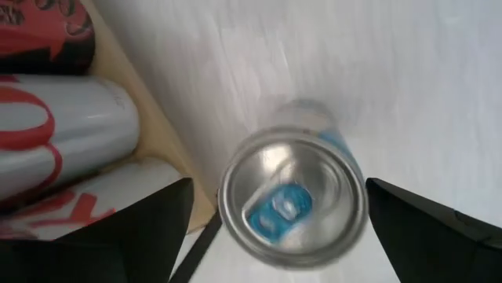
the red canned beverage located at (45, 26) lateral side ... Left.
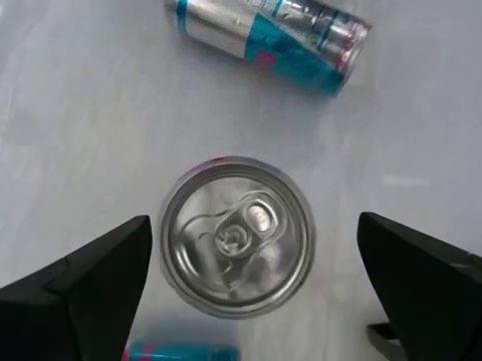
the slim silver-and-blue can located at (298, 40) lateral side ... Right.
